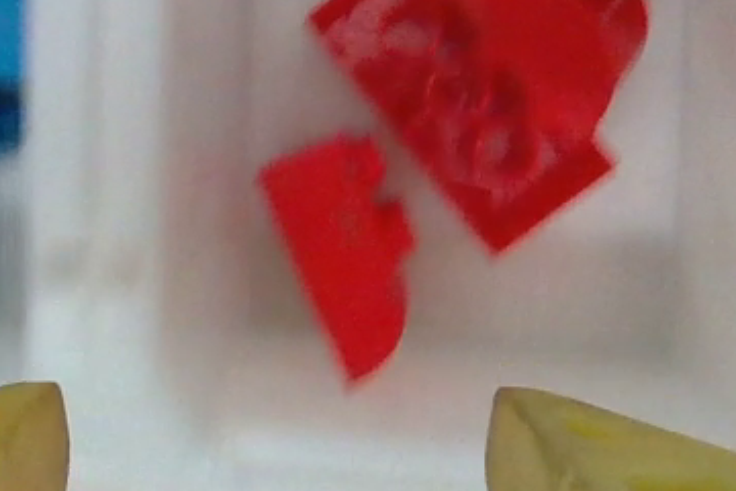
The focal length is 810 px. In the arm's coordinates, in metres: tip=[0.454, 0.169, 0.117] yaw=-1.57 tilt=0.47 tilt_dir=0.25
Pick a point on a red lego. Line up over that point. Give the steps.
Red lego: pixel (461, 117)
Where the gripper would land: (319, 306)
Gap right in the image ≈ 0.028 m
Gap up in the image ≈ 0.037 m
Image right, in the arm's axes = (cos(yaw), sin(yaw)) = (cos(-1.57), sin(-1.57)) = (0.001, -1.000)
Image up, in the arm's axes = (-sin(yaw), cos(yaw)) = (1.000, 0.001)
Move = gap right × image right + gap up × image up = 0.028 × (0.001, -1.000) + 0.037 × (1.000, 0.001) = (0.037, -0.028) m
New position = tip + move = (0.454, 0.169) + (0.037, -0.028) = (0.491, 0.141) m
Length of the move = √(0.037² + (-0.028)²) = 0.046 m
Lined up already (within 0.02 m)? 0.046 ≥ 0.02, so no
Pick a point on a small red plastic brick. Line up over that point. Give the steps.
Small red plastic brick: pixel (350, 240)
Where the gripper would land: (319, 306)
Gap right in the image ≈ 0.006 m
Gap up in the image ≈ 0.013 m
Image right, in the arm's axes = (cos(yaw), sin(yaw)) = (cos(-1.57), sin(-1.57)) = (0.001, -1.000)
Image up, in the arm's axes = (-sin(yaw), cos(yaw)) = (1.000, 0.001)
Move = gap right × image right + gap up × image up = 0.006 × (0.001, -1.000) + 0.013 × (1.000, 0.001) = (0.013, -0.006) m
New position = tip + move = (0.454, 0.169) + (0.013, -0.006) = (0.467, 0.163) m
Length of the move = √(0.013² + (-0.006)²) = 0.014 m
Lined up already (within 0.02 m)? 0.014 < 0.02, so yes
